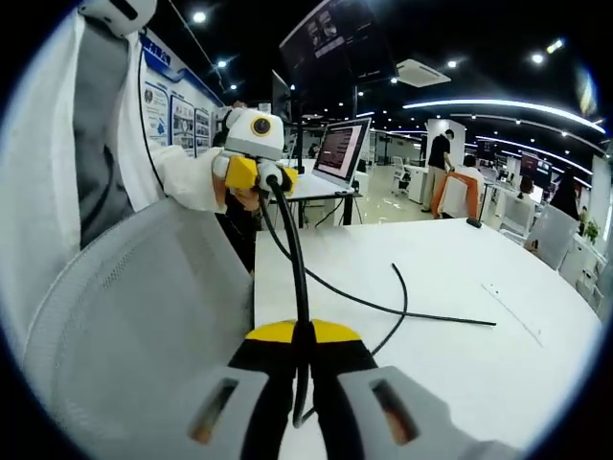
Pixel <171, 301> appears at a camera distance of 0.2 meters.
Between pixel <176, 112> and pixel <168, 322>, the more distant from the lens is pixel <176, 112>.
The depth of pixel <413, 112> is 4.2 meters.
